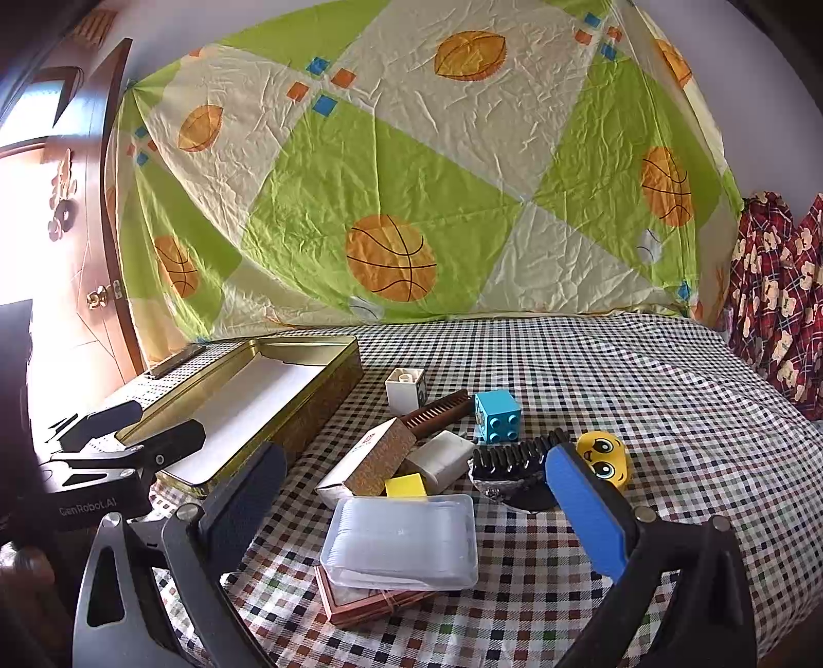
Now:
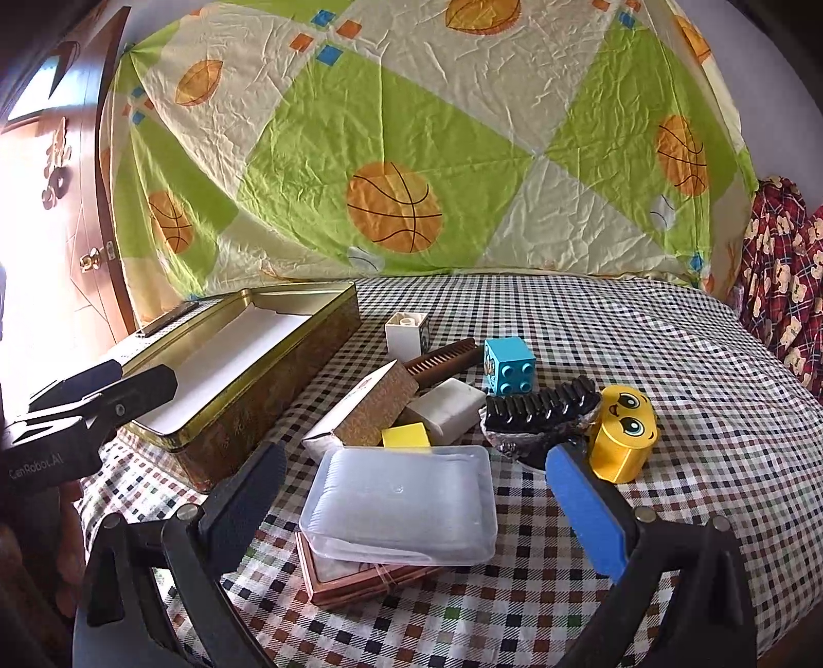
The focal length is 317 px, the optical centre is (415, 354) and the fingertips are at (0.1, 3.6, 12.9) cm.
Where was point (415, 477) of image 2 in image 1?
[412, 520]
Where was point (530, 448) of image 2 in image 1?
[511, 493]
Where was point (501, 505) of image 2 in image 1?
[487, 541]
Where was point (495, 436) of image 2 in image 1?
[481, 484]
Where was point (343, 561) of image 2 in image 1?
[356, 588]
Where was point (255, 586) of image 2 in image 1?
[280, 611]
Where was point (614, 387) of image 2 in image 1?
[592, 432]
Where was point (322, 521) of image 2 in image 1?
[338, 557]
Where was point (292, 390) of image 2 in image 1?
[303, 441]
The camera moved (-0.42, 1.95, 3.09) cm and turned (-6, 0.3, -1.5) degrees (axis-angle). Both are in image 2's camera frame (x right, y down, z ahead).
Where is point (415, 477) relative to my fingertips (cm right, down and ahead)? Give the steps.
Match in image 1: (412, 520)
Lens distortion: too large to triangulate
Depth by eye: about 13.2 cm
Right of the camera: about 0.0 cm
Down from the camera: about 5.4 cm
Offset = (right, down, depth) - fingertips = (0.0, 5.4, 13.2) - (0.1, 3.6, 12.9) = (-0.1, 1.8, 0.3) cm
Between the fingers? maybe
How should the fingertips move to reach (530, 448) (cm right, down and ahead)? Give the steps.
Match in image 1: (511, 493)
Lens distortion: too large to triangulate
Depth by eye: about 16.6 cm
Right of the camera: about 6.5 cm
Down from the camera: about 5.4 cm
Offset = (right, down, depth) - fingertips = (6.5, 5.4, 16.6) - (0.1, 3.6, 12.9) = (6.4, 1.8, 3.7) cm
Between the fingers? no
